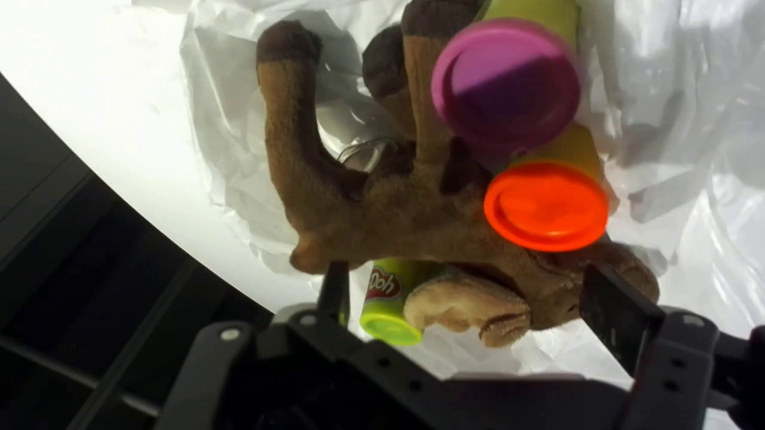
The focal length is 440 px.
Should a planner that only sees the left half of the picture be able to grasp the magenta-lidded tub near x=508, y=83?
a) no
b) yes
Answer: a
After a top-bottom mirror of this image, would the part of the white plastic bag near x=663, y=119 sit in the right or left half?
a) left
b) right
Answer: b
